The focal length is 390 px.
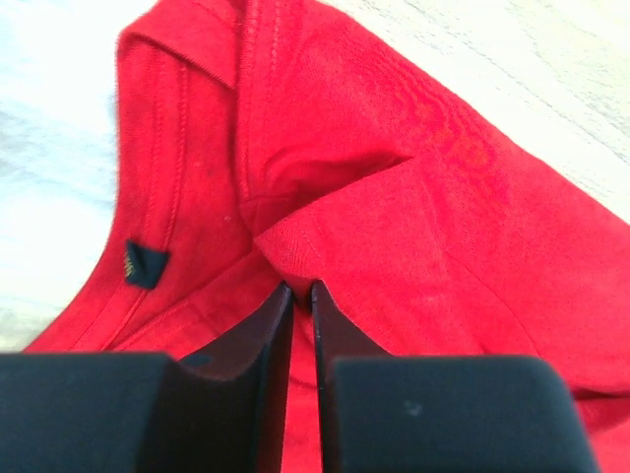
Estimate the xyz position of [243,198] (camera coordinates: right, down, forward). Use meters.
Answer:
(-0.029, -0.017, 0.152)

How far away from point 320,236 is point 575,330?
179mm

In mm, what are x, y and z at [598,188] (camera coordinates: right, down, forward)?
(157, -29, 213)

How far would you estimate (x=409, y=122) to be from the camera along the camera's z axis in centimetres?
16.1

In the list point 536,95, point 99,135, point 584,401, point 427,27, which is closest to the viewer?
point 99,135

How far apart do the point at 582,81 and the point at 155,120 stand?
20.0 centimetres

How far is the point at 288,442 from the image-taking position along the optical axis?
19.0 cm

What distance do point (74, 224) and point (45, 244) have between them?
0.013 metres

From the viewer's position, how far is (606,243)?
0.699 feet

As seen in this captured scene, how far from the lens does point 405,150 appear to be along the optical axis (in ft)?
0.534

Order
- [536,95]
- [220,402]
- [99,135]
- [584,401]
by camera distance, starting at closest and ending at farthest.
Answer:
[220,402] → [99,135] → [536,95] → [584,401]

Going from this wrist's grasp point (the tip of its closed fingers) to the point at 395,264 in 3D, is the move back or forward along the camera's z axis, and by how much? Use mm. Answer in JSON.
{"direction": "forward", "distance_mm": 22}

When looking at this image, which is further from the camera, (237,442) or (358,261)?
(358,261)

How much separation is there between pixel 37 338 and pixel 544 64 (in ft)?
0.824

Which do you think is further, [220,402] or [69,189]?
[69,189]

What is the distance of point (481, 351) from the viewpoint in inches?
8.40

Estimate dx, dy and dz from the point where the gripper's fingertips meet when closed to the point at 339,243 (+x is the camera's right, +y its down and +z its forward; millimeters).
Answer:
(15, -18, 9)

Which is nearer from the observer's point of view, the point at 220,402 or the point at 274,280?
the point at 220,402

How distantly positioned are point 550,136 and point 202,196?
173 millimetres

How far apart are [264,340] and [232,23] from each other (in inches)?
4.32

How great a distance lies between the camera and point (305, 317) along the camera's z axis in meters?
0.168

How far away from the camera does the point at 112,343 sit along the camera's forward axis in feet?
0.510

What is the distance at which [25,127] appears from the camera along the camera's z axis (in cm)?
13.0

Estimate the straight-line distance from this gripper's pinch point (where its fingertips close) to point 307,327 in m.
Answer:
0.028

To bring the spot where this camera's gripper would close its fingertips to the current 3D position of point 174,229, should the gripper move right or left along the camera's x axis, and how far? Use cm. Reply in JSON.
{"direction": "left", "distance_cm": 5.0}

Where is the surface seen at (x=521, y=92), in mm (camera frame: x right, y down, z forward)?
(97, -71, 181)

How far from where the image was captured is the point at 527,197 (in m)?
0.188
